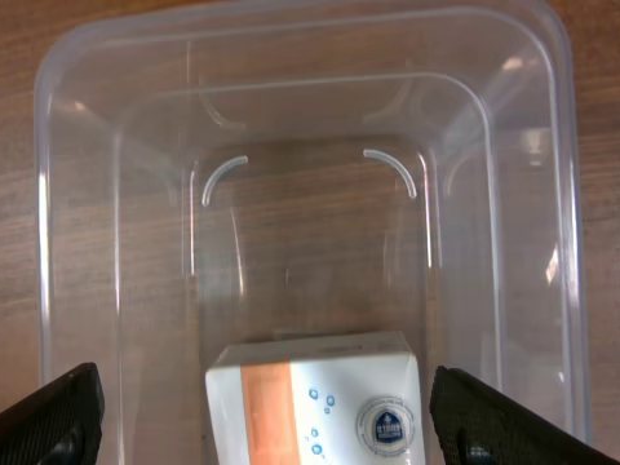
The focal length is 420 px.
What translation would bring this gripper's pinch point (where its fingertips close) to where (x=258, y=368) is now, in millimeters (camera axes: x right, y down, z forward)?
(-11, 15, 58)

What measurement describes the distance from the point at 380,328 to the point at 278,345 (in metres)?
0.049

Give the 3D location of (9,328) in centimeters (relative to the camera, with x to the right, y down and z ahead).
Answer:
(-15.9, 5.1, 20.9)

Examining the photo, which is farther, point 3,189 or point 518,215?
point 3,189

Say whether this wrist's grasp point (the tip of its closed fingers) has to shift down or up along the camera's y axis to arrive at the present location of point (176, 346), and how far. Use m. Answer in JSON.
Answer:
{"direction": "down", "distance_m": 0.022}

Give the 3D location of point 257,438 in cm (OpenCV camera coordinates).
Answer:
(-1.9, 7.5, 15.1)

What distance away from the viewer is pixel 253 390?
15.2 centimetres

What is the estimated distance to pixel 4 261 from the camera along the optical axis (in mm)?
209

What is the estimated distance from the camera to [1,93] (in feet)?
0.690

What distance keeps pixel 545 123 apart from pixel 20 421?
139mm

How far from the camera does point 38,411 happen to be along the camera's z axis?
6.5 centimetres

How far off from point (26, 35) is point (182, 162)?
0.112 meters

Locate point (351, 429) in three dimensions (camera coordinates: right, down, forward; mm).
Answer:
(15, 70, 151)

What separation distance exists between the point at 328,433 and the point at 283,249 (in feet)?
0.276

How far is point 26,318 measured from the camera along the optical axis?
0.683 ft

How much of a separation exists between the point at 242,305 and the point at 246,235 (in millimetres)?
34

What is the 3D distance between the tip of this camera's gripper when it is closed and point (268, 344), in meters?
0.099

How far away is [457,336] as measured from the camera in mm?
197

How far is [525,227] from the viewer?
0.599 feet

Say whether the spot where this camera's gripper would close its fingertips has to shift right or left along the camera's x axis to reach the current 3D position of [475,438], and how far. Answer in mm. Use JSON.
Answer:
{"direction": "right", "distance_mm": 38}

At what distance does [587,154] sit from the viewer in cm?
19.6

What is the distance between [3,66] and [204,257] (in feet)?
0.498

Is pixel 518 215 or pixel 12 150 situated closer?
pixel 518 215

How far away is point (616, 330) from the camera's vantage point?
0.195 m
